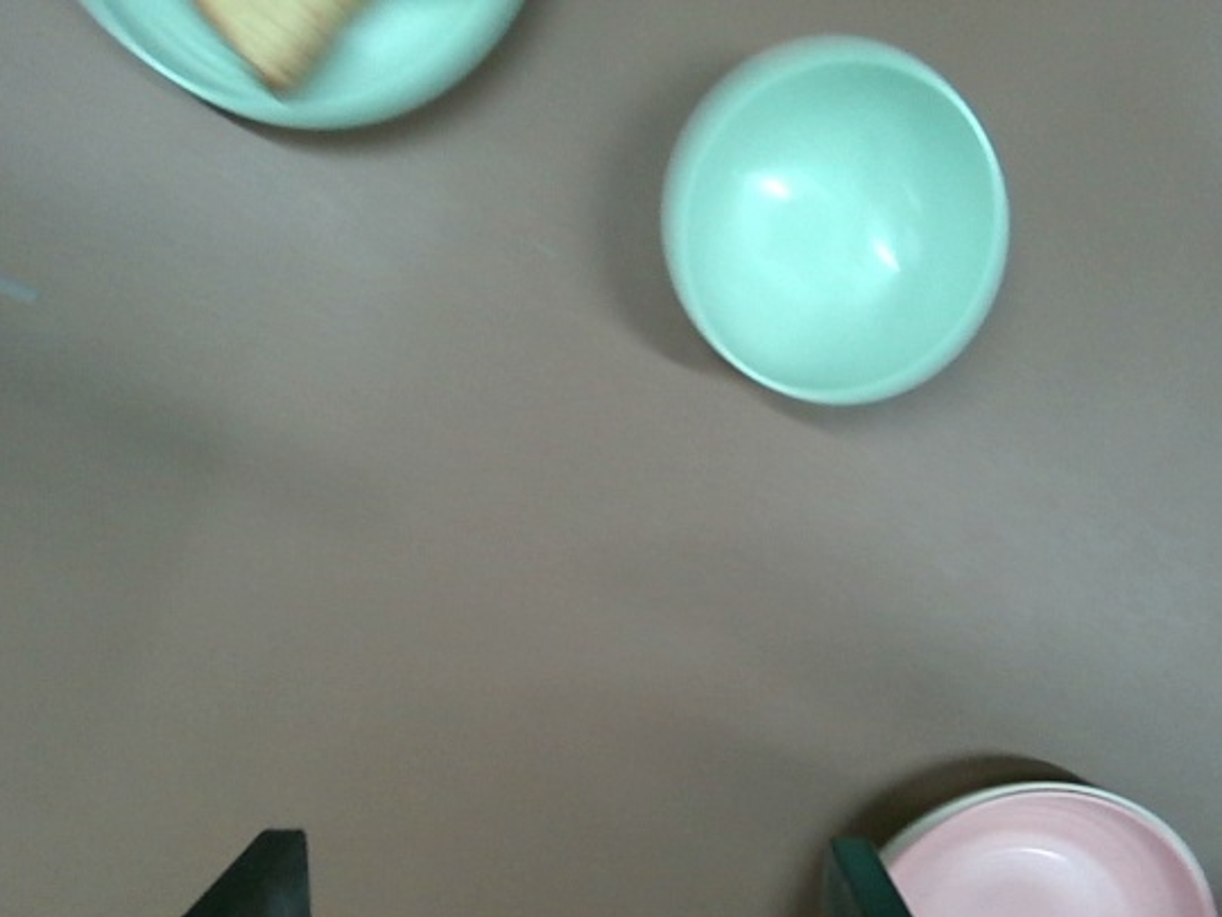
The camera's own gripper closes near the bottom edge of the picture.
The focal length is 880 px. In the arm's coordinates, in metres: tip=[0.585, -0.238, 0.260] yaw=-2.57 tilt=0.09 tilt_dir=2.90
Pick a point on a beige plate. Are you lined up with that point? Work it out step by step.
Beige plate: pixel (1152, 823)
Where the gripper would land: (568, 601)
Gap right in the image ≈ 0.283 m
Gap up in the image ≈ -0.113 m
Image right, in the arm's axes = (cos(yaw), sin(yaw)) = (cos(-2.57), sin(-2.57)) = (-0.841, -0.541)
Image up, in the arm's axes = (-sin(yaw), cos(yaw)) = (0.541, -0.841)
Move = gap right · image right + gap up · image up = 0.283 · (-0.841, -0.541) + (-0.113) · (0.541, -0.841) = (-0.299, -0.058) m
Goal = tip + move = (0.585, -0.238) + (-0.299, -0.058) = (0.286, -0.296) m
Distance to move = √((-0.299)² + (-0.058)²) = 0.305 m
Lined up (within 0.02 m)? 0.305 ≥ 0.02, so no
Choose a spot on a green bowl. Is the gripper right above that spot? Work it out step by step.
Green bowl: pixel (836, 220)
Where the gripper would land: (568, 601)
Gap right in the image ≈ 0.121 m
Gap up in the image ≈ 0.172 m
Image right, in the arm's axes = (cos(yaw), sin(yaw)) = (cos(-2.57), sin(-2.57)) = (-0.841, -0.541)
Image up, in the arm's axes = (-sin(yaw), cos(yaw)) = (0.541, -0.841)
Move = gap right · image right + gap up · image up = 0.121 · (-0.841, -0.541) + 0.172 · (0.541, -0.841) = (-0.009, -0.210) m
Goal = tip + move = (0.585, -0.238) + (-0.009, -0.210) = (0.576, -0.448) m
Distance to move = √((-0.009)² + (-0.210)²) = 0.210 m
Lined up (within 0.02 m)? 0.210 ≥ 0.02, so no
